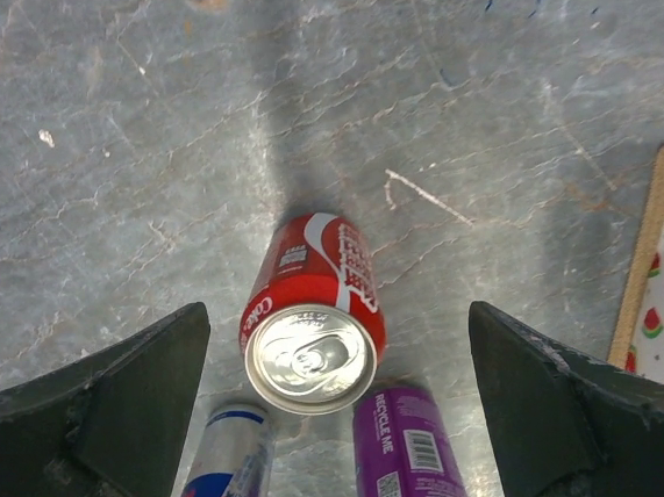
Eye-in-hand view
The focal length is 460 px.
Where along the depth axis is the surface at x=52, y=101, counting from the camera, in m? I'd estimate 0.259 m.
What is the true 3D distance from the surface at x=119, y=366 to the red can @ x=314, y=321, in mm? It comes to 96 mm.
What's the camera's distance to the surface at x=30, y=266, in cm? I'd estimate 29.6 cm.
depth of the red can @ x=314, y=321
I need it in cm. I'd estimate 18.1 cm.
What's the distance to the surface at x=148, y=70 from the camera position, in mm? The depth is 253 mm.
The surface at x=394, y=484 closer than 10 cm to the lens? no
